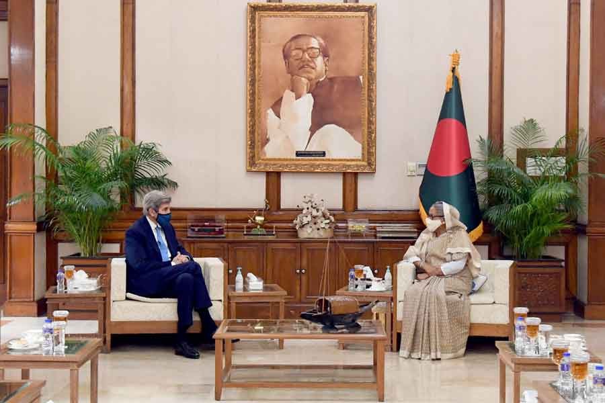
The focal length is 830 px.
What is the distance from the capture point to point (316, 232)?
8.25m

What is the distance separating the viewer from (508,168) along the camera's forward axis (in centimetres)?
797

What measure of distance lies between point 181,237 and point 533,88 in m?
3.95

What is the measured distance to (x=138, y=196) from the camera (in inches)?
337

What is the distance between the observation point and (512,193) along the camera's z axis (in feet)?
26.3

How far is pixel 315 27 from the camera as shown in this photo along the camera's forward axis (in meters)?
8.57

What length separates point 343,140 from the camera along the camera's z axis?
8594mm

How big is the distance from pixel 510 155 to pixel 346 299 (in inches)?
151

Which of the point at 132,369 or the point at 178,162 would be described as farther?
the point at 178,162

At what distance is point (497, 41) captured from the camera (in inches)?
338

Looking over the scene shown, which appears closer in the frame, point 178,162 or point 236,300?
point 236,300

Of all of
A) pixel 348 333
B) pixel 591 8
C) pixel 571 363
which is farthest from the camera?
pixel 591 8

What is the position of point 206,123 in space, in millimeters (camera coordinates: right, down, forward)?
(-999, -810, 8633)

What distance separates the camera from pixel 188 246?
8164 mm

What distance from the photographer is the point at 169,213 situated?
6914 mm

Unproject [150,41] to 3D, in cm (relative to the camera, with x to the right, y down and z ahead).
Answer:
(-158, -166, 858)

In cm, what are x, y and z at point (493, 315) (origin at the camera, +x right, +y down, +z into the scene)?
(152, 91, 658)

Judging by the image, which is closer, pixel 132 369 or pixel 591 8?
pixel 132 369

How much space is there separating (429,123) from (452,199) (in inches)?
39.4

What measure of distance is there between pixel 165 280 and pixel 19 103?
2.72 m

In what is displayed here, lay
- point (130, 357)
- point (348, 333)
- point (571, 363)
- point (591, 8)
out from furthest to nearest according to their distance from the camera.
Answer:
point (591, 8), point (130, 357), point (348, 333), point (571, 363)

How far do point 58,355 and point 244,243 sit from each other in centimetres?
367

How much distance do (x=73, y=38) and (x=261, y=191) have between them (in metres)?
2.50
